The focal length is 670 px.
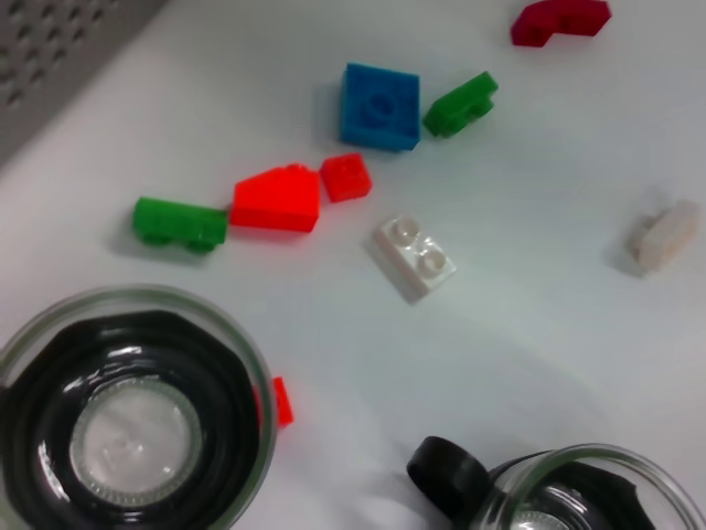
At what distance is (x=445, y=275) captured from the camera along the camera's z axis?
0.259 meters

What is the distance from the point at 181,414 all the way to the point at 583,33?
25.8cm

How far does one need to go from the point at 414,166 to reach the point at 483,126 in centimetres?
4.1

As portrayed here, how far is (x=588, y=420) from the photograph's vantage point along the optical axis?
259 millimetres

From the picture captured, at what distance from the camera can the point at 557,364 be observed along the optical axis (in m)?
0.264

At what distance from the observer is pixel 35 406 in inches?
7.66

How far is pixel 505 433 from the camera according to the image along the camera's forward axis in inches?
9.81

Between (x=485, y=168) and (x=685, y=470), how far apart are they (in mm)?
143

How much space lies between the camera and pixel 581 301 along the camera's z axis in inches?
10.91

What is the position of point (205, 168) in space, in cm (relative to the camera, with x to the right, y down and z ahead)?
(-5.3, -3.9, 25.7)

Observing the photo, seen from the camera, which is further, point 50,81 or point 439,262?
point 439,262

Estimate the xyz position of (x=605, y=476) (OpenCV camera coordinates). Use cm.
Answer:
(8.4, 6.7, 21.8)

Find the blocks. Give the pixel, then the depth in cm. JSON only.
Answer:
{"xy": [381, 105], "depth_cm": 27.7}

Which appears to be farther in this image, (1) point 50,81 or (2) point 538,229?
(2) point 538,229

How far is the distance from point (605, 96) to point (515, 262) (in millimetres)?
104

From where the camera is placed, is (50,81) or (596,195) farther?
(596,195)

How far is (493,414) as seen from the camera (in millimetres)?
251

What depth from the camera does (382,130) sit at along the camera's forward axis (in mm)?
272
